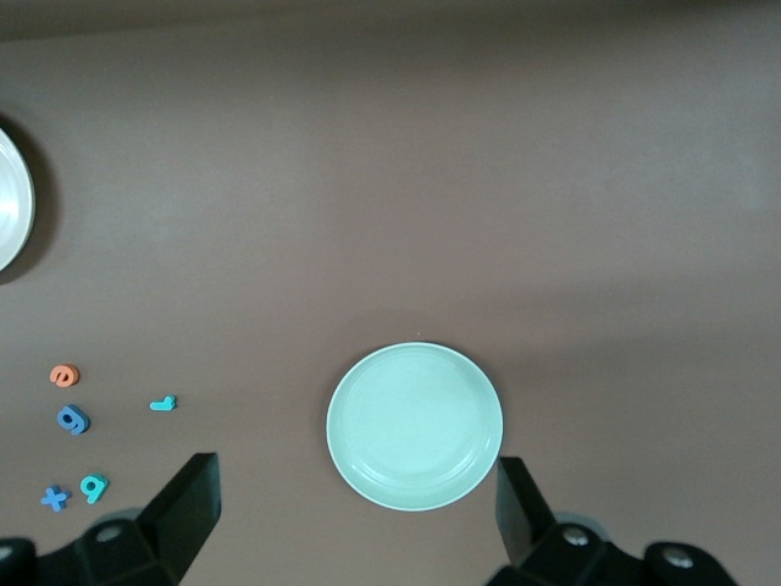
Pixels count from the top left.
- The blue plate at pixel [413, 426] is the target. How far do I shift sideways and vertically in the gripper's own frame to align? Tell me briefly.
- The gripper should go 3.7 centimetres right and 13.7 centimetres down.
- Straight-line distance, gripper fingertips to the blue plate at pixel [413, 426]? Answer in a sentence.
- The Euclidean distance from the gripper fingertips to the blue plate at pixel [413, 426] is 39.8 centimetres.
